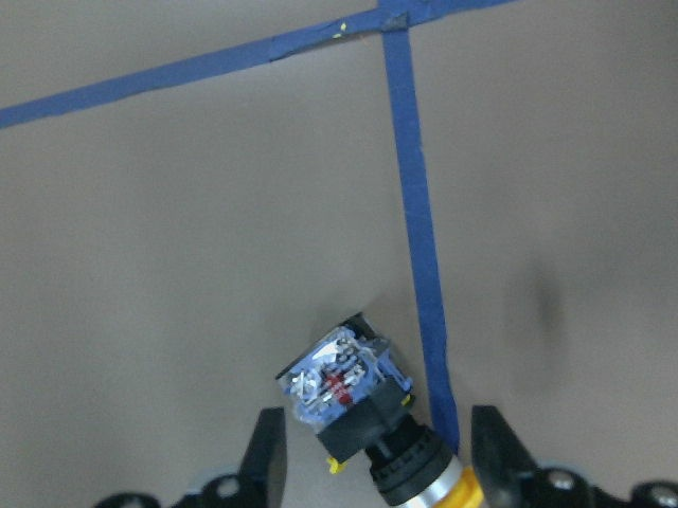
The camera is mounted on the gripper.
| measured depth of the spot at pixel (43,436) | 240 mm |
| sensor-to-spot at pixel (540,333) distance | 183 mm |
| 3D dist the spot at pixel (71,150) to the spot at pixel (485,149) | 182 mm |
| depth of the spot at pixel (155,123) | 214 mm |
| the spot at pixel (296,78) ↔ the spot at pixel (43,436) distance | 209 mm |
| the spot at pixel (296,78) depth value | 198 mm |
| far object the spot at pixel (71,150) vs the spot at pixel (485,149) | the spot at pixel (71,150) |
